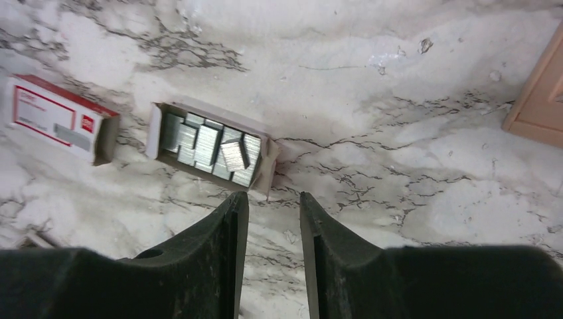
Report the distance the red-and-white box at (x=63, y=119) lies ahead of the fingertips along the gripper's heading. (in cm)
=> 6.0 centimeters.
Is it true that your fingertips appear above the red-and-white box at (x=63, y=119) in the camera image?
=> No.
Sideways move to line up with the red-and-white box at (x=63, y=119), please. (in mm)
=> Left by 139 millimeters.
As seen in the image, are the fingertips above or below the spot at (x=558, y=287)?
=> Above.
